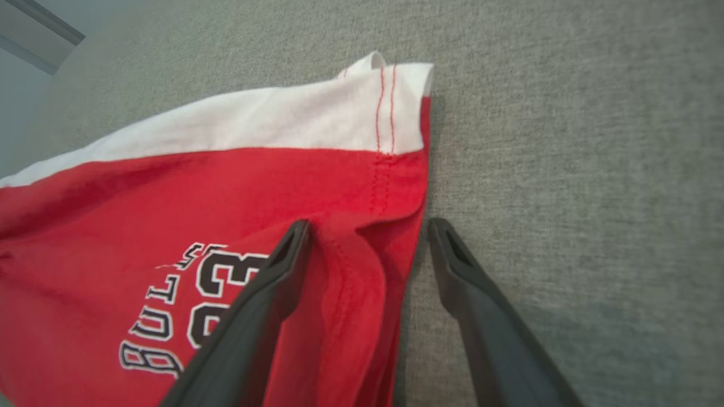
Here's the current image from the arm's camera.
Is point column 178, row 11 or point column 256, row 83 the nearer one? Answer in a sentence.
Looking at point column 178, row 11 and point column 256, row 83, what sits nearer the lens is point column 256, row 83.
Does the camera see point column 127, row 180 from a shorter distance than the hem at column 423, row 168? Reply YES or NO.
NO
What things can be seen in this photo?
A red and white garment, grey fabric surface, gripper fingers
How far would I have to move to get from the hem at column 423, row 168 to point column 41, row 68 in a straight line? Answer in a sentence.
A straight line from the hem at column 423, row 168 to point column 41, row 68 would be 991 millimetres long.
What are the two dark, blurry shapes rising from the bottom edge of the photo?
They are the two fingers of the gripper.
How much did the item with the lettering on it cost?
Can't tell from the photo
